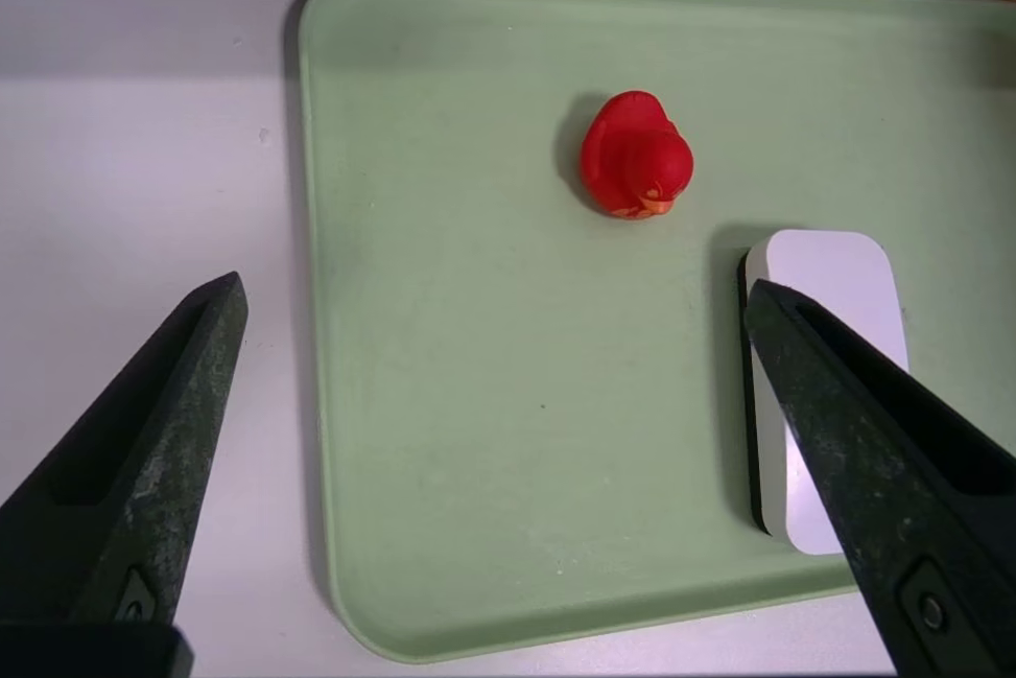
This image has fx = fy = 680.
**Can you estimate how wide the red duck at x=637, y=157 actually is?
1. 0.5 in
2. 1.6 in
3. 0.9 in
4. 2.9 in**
2.

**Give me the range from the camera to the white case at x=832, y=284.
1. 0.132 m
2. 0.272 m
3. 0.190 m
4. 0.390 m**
2.

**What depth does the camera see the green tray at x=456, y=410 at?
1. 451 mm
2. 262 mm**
2.

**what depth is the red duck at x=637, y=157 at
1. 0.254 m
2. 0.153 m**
1.

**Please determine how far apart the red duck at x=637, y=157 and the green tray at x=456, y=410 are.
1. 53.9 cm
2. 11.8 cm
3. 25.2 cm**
2.

